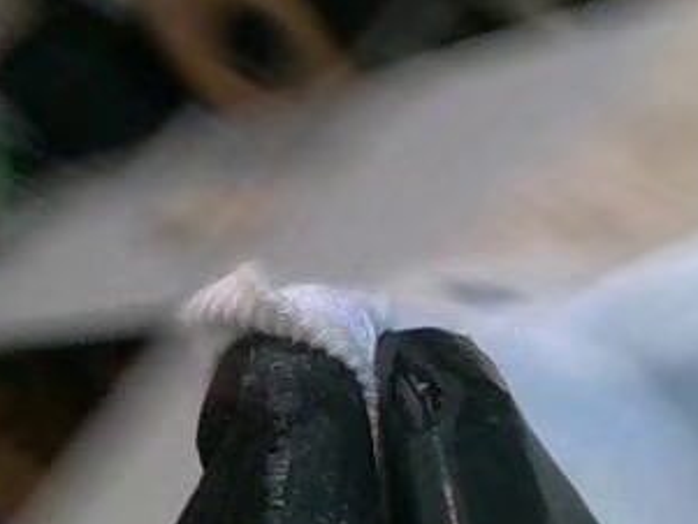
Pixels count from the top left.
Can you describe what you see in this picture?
Two black gripper fingers are holding or touching a piece of white fuzzy cloth, with a blurry grey surface and dark shapes behind.
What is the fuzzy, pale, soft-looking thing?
A piece of white fabric
Tell me the distance from the camera to the surface at column 400, row 411. (Unit: centimetres) Number only.
7.6
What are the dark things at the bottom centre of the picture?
They are the black fingers of your gripper.
Straight-line distance, the spot at column 288, row 304 to the surface at column 400, row 411? (Unit: centimetres) Number only.
2.2
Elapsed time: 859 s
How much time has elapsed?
859 seconds
distance camera the surface at column 696, row 142
(Unit: centimetres) Number only.
51.8
From this vantage point, how far off is the spot at column 288, row 304? (Unit: centimetres) Number only.
9.4
